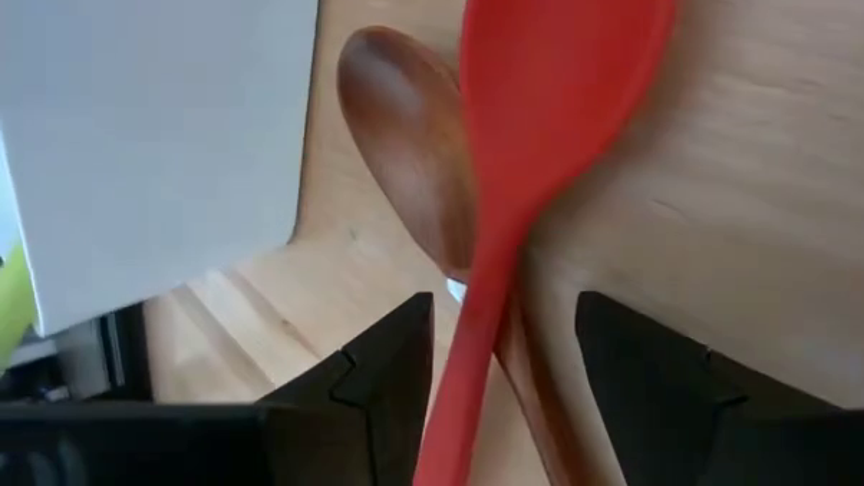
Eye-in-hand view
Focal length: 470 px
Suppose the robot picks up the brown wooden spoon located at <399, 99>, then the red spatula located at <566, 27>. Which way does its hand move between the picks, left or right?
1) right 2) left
1)

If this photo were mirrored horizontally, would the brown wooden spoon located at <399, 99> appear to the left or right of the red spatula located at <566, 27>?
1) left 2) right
2)

